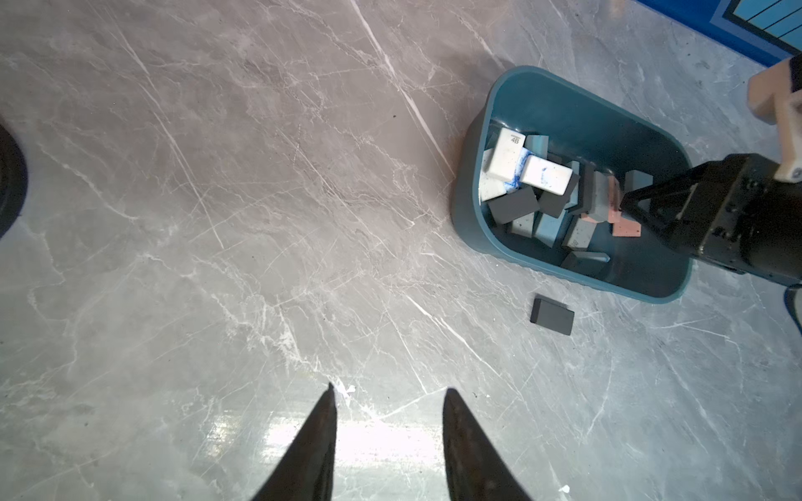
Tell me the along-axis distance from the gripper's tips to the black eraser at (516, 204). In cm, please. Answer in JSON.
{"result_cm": 20.8}
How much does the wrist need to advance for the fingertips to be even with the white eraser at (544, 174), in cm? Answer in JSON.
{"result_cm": 21.5}
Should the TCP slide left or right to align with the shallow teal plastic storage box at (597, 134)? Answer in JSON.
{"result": "right"}
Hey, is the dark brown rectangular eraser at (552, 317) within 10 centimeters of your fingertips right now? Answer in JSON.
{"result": false}
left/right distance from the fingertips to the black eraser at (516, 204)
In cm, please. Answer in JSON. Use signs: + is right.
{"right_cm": 12.5}
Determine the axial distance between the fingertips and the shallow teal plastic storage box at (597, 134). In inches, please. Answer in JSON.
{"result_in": 10.0}
